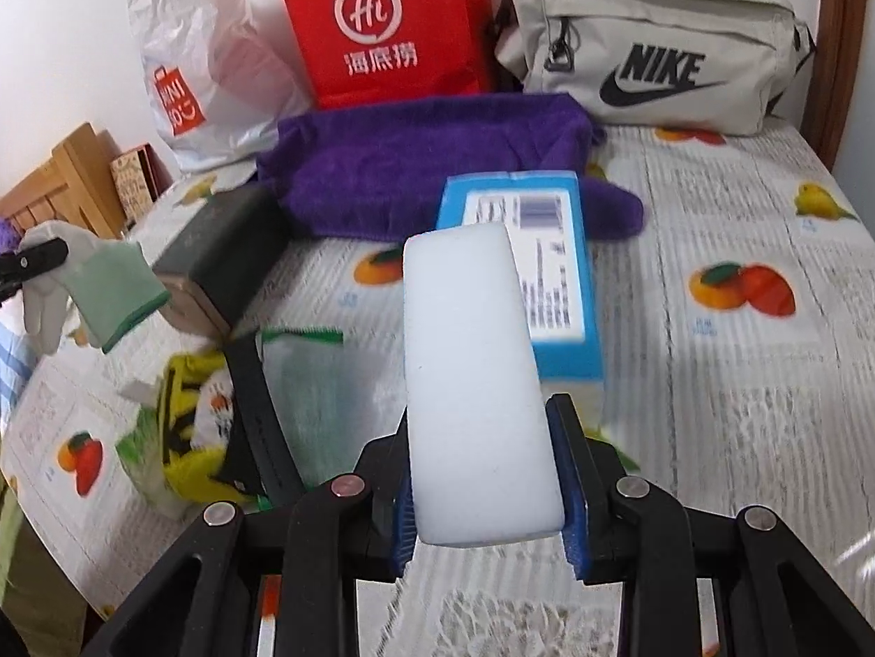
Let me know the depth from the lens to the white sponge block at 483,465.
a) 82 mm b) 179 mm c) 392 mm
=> a
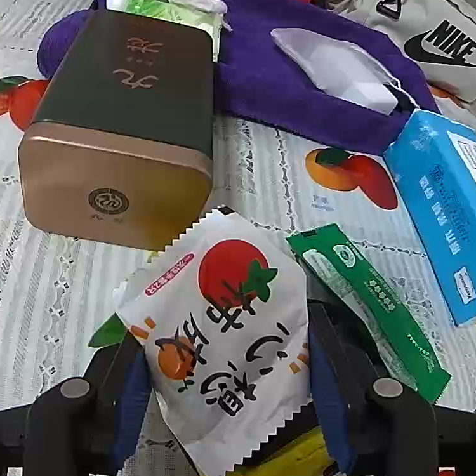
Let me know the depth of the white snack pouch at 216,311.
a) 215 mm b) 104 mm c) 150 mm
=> b
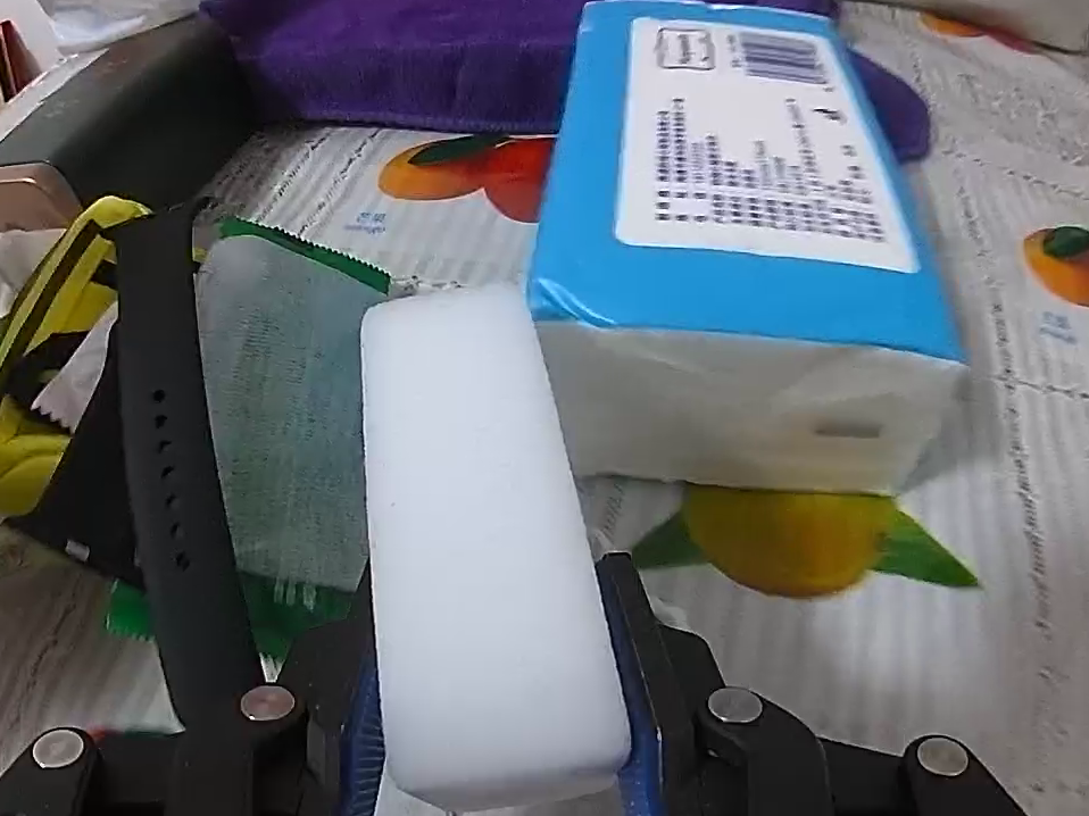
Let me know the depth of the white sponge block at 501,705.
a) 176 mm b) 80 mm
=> b
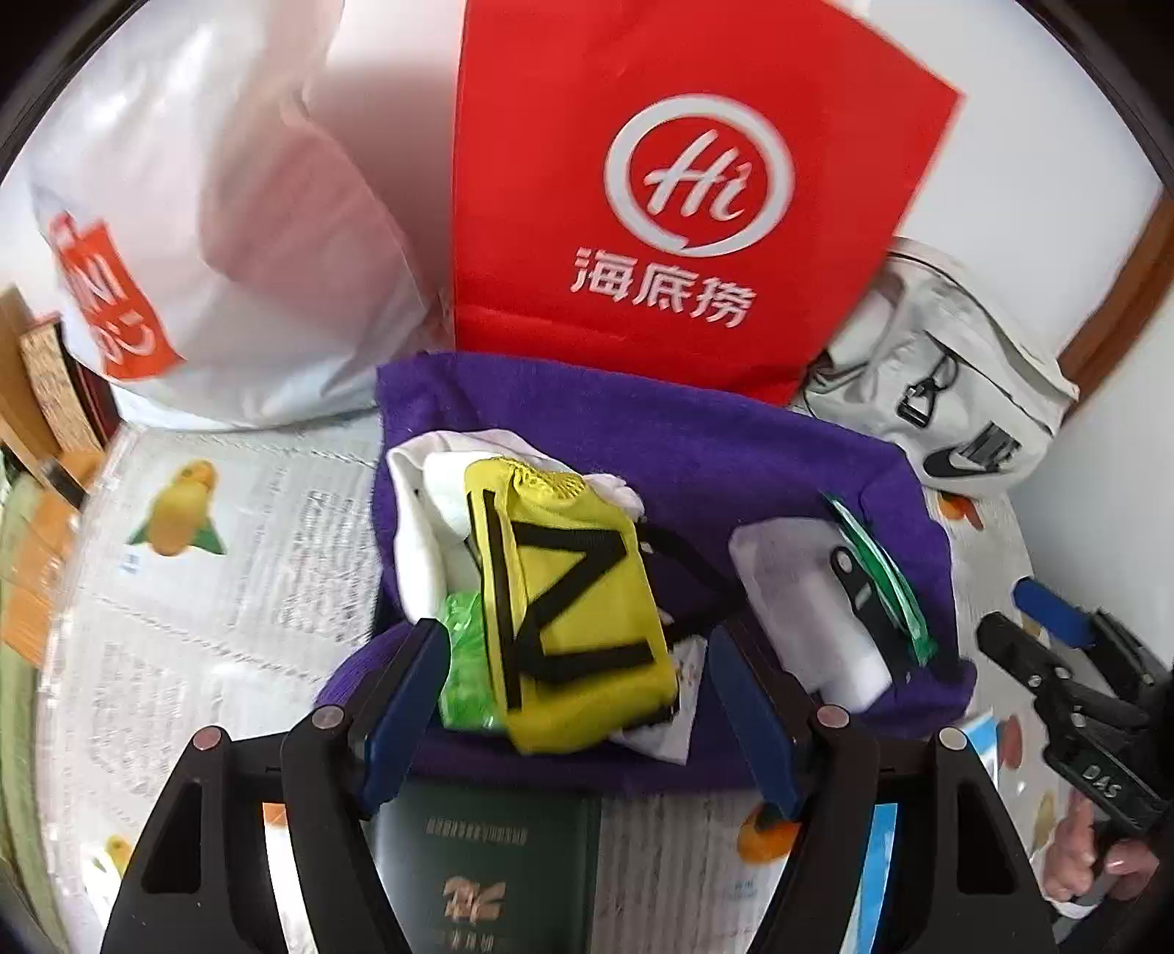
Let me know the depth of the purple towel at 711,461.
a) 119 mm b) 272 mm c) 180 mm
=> b
